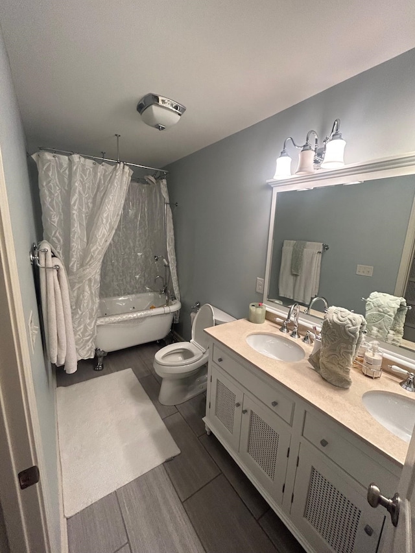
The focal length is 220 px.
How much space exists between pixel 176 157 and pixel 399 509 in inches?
124

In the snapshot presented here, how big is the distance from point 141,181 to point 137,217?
0.52m

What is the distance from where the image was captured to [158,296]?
3.37m

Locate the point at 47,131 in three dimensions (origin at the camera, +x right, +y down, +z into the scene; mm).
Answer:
(-1506, -1363, 2039)

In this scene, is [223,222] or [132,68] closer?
[132,68]

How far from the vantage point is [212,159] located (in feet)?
7.38

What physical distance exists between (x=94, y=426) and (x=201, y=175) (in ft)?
8.50

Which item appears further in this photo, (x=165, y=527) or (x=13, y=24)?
(x=165, y=527)

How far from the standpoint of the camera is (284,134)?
5.19ft

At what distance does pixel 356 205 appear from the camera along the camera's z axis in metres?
1.29

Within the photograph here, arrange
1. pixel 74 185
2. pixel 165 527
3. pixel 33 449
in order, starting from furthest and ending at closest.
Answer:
pixel 74 185
pixel 165 527
pixel 33 449

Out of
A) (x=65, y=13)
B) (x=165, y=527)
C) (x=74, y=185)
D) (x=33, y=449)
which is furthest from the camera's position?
(x=74, y=185)

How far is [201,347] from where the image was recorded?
2219mm

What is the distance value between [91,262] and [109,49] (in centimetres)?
156

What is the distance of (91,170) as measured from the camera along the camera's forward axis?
2.14 meters

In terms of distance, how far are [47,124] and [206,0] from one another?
1.77 m

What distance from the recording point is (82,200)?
2.10m

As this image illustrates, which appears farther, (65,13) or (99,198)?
(99,198)

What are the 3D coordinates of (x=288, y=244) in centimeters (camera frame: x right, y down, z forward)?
(61, -25, 165)

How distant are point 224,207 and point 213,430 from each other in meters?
1.92

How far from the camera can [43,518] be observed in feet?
2.06

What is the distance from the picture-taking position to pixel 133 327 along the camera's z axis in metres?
2.61

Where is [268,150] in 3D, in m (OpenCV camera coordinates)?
(0.48, -0.99, 1.70)
